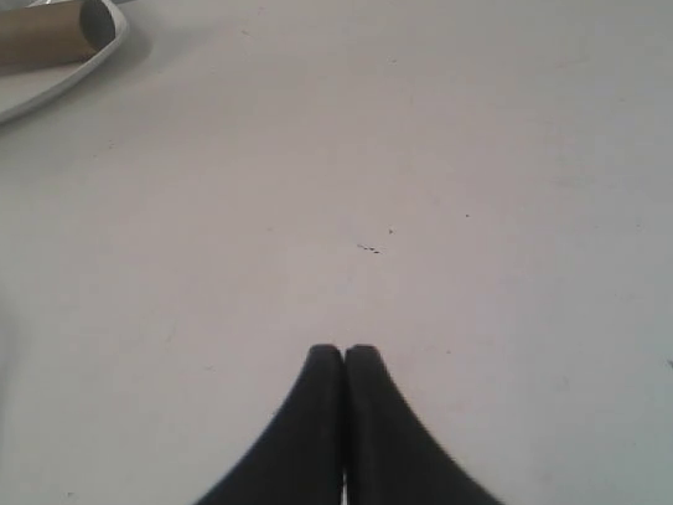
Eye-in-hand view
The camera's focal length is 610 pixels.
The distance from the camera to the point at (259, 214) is three hundred thirty-four millimetres.
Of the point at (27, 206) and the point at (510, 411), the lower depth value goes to the point at (510, 411).
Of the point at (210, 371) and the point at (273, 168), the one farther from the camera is the point at (273, 168).
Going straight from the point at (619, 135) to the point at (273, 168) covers one hundred eighty-nine millimetres.
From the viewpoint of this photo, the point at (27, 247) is three hundred sixty millimetres away.
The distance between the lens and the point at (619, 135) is three hundred fourteen millimetres.
